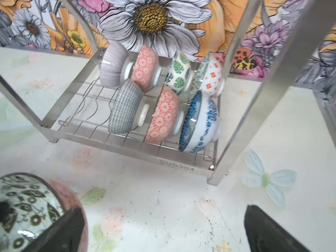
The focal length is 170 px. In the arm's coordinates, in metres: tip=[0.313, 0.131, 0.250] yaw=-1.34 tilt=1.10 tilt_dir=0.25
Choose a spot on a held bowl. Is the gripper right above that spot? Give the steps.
Held bowl: pixel (29, 207)
Going straight down, the gripper lands at: (165, 240)
Error right in the picture ≈ -0.142 m
Error up in the picture ≈ 0.020 m
Picture right, in the arm's axes = (cos(yaw), sin(yaw)) = (cos(-1.34), sin(-1.34)) = (0.229, -0.973)
Picture up, in the arm's axes = (-sin(yaw), cos(yaw)) = (0.973, 0.229)
Move = error right × picture right + error up × picture up = -0.142 × (0.229, -0.973) + 0.020 × (0.973, 0.229) = (-0.013, 0.143) m
New position = tip + move = (0.313, 0.131) + (-0.013, 0.143) = (0.300, 0.274) m
Distance to move = √((-0.013)² + 0.143²) = 0.144 m
Lined up (within 0.02 m)? 0.144 ≥ 0.02, so no
